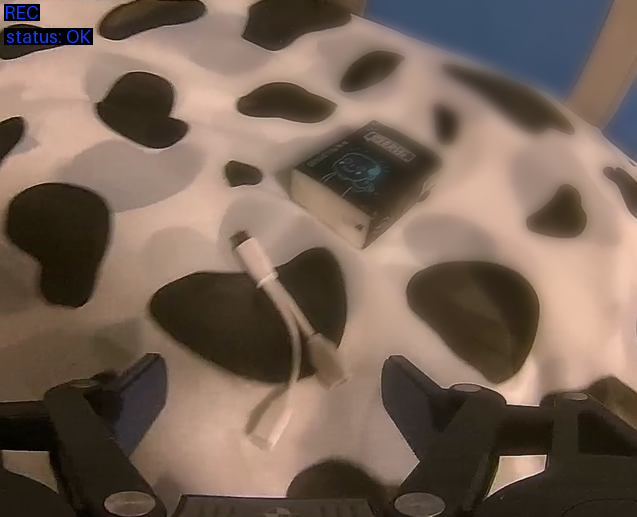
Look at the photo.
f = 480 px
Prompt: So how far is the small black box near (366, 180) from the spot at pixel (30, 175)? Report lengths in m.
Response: 0.176

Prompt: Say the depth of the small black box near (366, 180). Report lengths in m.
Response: 0.244

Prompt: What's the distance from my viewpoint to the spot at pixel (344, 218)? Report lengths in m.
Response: 0.241

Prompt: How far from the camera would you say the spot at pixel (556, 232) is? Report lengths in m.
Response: 0.260

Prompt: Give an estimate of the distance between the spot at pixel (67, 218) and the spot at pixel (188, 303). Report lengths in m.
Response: 0.077

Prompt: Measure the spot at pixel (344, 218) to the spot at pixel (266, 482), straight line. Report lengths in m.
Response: 0.129

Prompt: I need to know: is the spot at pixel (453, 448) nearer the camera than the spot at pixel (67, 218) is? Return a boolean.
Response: true

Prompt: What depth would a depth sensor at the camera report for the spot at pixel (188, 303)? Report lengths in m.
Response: 0.205

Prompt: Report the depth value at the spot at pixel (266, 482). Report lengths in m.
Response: 0.165

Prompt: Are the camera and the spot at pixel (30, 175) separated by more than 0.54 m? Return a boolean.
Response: false

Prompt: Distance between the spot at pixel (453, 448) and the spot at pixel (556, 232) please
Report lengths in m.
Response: 0.225

